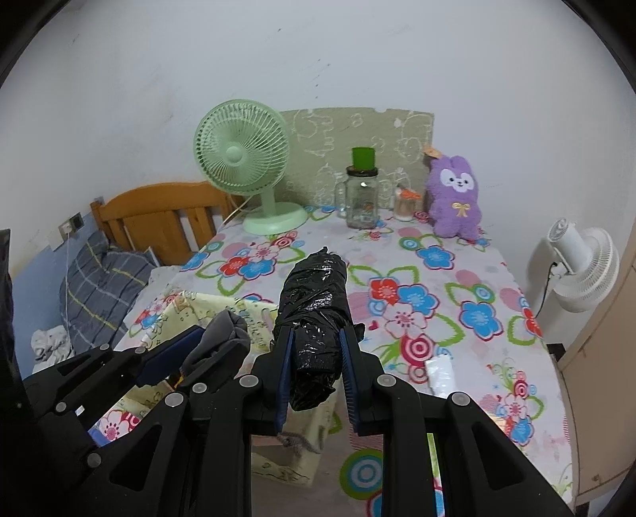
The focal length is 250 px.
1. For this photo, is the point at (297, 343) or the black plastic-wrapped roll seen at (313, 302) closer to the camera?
Should be the point at (297, 343).
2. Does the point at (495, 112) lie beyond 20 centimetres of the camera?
Yes.
